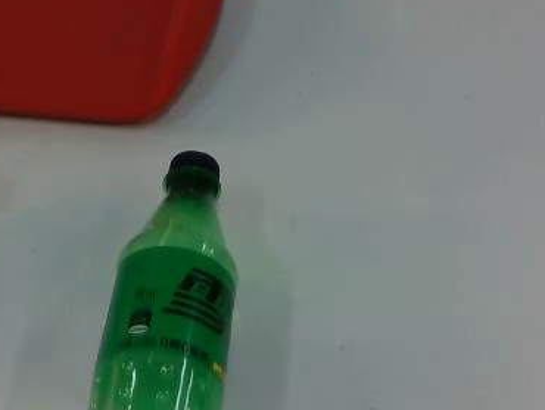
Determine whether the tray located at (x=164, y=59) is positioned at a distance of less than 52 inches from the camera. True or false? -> true
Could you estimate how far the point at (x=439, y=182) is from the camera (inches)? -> About 21.6 inches.
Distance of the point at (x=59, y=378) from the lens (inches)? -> I'd estimate 17.3 inches.
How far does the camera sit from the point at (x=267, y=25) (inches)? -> That's 25.4 inches.
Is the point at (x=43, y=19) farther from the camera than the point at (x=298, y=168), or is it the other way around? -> The point at (x=43, y=19), it's more distant.
